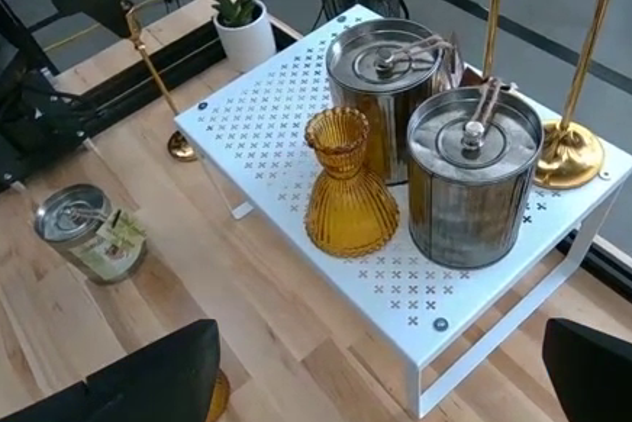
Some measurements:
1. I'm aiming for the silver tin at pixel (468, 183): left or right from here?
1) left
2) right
2) right
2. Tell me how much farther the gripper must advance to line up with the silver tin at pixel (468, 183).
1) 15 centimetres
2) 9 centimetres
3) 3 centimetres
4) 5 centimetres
1) 15 centimetres
